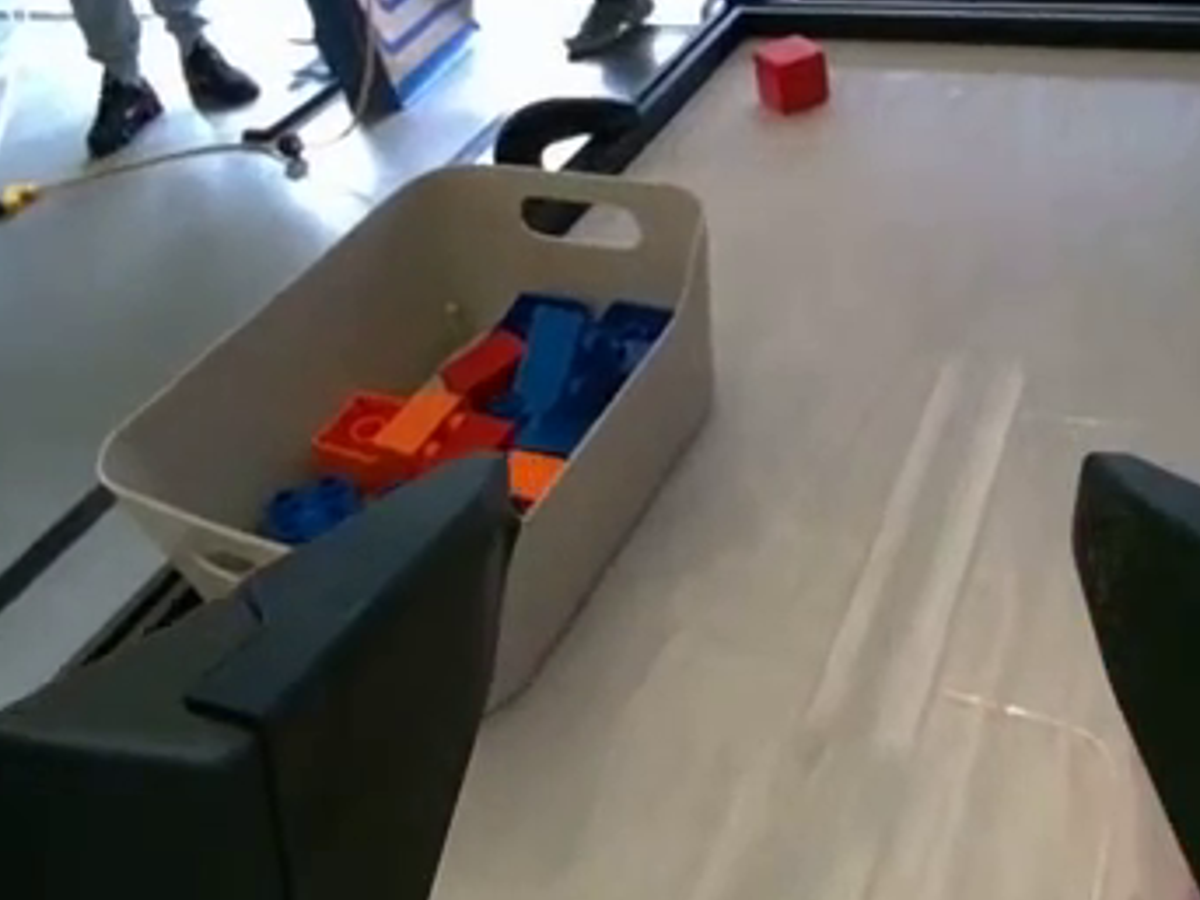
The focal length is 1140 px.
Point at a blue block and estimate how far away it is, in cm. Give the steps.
Position in the image: (292, 502)
Edge pixels: (262, 526), (359, 498)
Span in pixels = sqrt((359 - 262)**2 + (526 - 498)**2) = 101 px
Physical span ~ 3.6 cm
Depth = focal length * physical span / span in pixels = 1140 * 3.6 / 101 = 40.6 cm
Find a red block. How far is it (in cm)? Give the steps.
Position in the image: (481, 369)
Edge pixels: (453, 391), (522, 344)
Span in pixels = sqrt((522 - 453)**2 + (391 - 344)**2) = 83 px
Physical span ~ 3.2 cm
Depth = focal length * physical span / span in pixels = 1140 * 3.2 / 83 = 44.0 cm
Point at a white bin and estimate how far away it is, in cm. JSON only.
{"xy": [411, 288], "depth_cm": 46.9}
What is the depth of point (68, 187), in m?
2.899
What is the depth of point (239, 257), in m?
2.442
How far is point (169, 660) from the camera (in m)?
0.066
